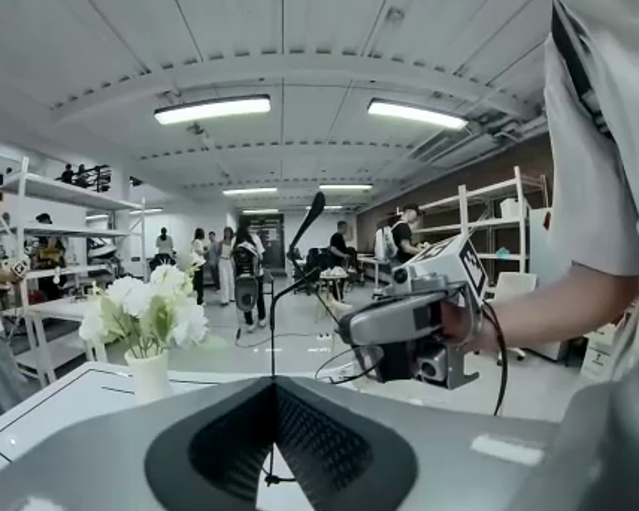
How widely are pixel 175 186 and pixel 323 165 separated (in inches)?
128.81

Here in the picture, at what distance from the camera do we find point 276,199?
5004mm

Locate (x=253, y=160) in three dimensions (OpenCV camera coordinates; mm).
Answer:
(-1226, -1858, 4047)

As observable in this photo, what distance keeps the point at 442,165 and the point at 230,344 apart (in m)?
4.894

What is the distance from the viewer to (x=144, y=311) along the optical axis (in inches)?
7.97

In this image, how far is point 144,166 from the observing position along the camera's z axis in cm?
332.5

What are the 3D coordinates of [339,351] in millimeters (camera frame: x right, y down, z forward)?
(265, 1133, 2559)

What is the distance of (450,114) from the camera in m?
2.266

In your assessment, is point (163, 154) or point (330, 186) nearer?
point (163, 154)

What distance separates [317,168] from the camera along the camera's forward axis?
15.647 feet

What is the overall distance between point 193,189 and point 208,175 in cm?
45.6

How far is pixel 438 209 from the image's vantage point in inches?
180.21

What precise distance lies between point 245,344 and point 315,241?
3114 millimetres

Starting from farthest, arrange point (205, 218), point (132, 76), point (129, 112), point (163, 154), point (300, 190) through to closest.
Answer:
point (300, 190) > point (205, 218) > point (163, 154) > point (129, 112) > point (132, 76)

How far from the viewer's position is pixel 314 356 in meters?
2.445

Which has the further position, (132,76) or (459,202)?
(459,202)

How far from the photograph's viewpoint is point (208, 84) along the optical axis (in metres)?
1.897

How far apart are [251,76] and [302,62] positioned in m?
0.482

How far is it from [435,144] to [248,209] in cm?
389.4

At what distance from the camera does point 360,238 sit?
558.6 centimetres

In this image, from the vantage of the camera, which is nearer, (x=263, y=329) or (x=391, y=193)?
(x=263, y=329)

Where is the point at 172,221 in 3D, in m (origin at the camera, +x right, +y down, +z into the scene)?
(-3.208, -0.791, 4.267)

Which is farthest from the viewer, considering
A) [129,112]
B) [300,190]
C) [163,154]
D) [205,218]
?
[300,190]
